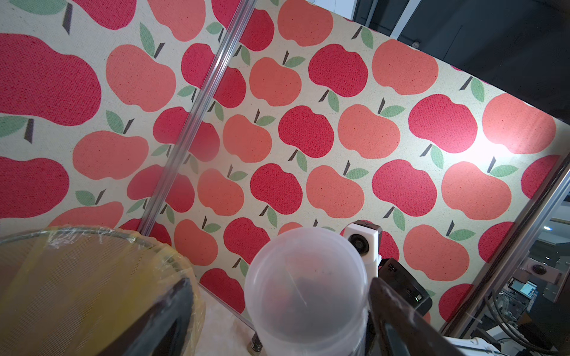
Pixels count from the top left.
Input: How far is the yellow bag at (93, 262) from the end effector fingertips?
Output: 34.6 cm.
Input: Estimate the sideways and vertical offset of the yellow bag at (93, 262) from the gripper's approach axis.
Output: 27.6 cm left and 15.2 cm down.
